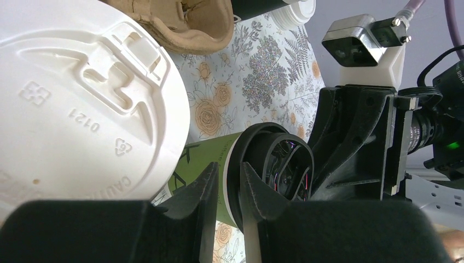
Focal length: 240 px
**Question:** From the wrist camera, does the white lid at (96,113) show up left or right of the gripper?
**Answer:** Left

